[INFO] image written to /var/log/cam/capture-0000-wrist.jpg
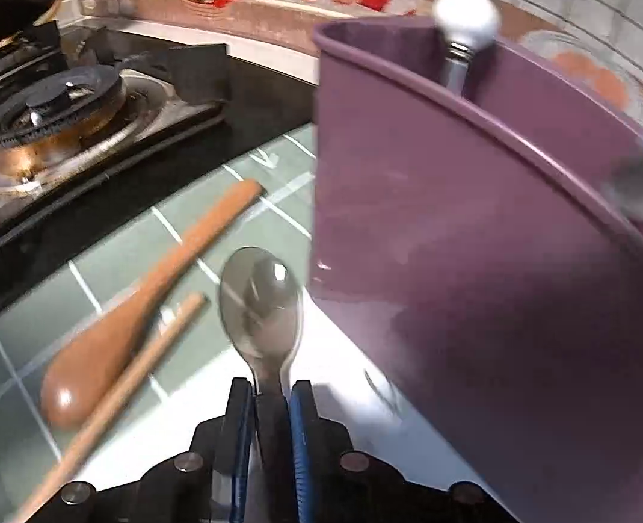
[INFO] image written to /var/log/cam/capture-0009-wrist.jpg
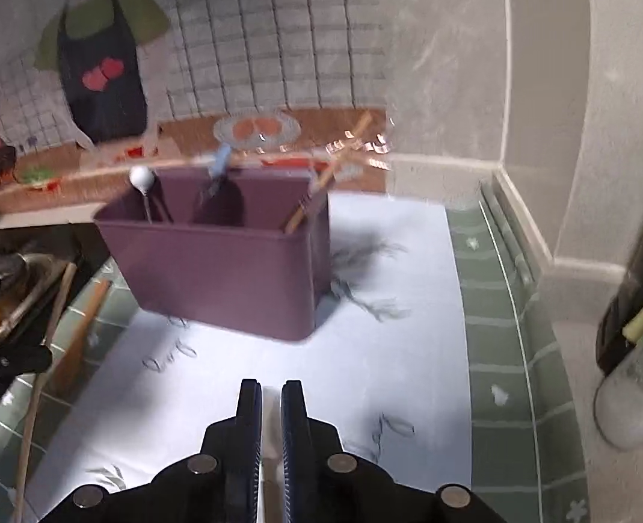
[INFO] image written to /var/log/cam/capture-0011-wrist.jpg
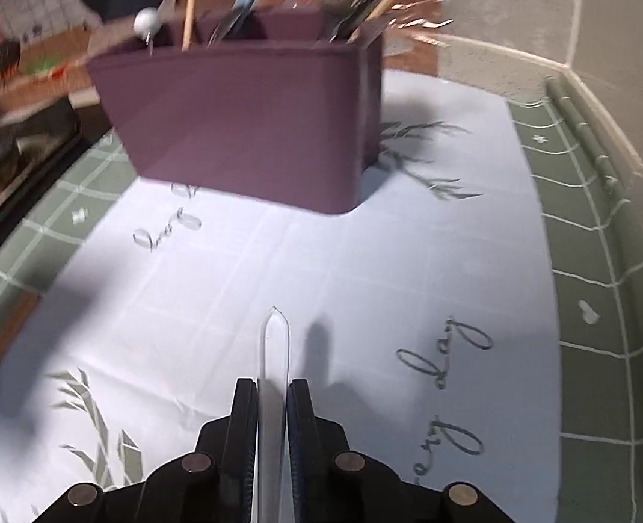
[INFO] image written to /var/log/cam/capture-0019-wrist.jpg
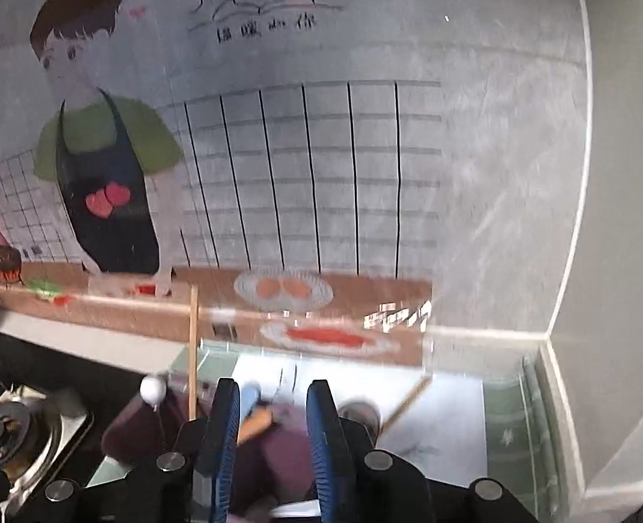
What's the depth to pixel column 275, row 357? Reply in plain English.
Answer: From where the picture was taken, pixel column 275, row 357 is about 44.5 cm away.
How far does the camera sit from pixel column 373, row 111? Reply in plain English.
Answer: Pixel column 373, row 111 appears at a camera distance of 30.6 cm.
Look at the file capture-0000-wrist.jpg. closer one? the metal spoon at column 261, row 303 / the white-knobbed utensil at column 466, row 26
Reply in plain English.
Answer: Comparing the metal spoon at column 261, row 303 and the white-knobbed utensil at column 466, row 26, the smaller distance from the camera belongs to the white-knobbed utensil.
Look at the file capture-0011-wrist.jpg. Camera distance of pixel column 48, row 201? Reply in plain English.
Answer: The image puts pixel column 48, row 201 at a depth of 24.9 cm.
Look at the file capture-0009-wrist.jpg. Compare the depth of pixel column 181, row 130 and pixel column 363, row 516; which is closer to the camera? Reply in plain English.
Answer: In the depth comparison of pixel column 181, row 130 and pixel column 363, row 516, the closer one is pixel column 363, row 516.
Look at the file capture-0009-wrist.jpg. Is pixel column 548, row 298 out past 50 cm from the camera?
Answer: no
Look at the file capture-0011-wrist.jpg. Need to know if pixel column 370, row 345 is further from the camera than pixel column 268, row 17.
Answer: no
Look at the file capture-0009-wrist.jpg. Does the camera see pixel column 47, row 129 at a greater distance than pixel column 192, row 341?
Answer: yes
